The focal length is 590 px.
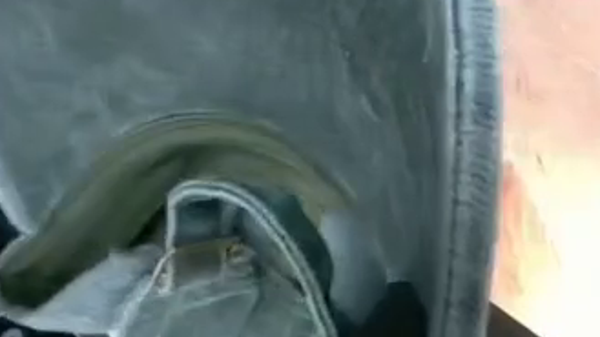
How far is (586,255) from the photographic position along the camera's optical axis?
13.1cm

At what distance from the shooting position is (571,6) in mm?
110

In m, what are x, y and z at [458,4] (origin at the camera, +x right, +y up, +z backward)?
(0.020, 0.021, -0.074)

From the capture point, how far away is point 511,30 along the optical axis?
119mm

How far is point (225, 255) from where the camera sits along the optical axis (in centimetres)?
15.7

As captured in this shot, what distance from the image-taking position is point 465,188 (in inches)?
3.14

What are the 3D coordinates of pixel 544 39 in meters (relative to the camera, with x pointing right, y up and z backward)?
(0.049, 0.026, -0.116)

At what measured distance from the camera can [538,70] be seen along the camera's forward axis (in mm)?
119

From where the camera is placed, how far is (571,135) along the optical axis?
121 mm

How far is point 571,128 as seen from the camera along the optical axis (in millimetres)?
120

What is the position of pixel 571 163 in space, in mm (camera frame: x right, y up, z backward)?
(59, 1, -123)

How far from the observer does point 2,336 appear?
273 mm
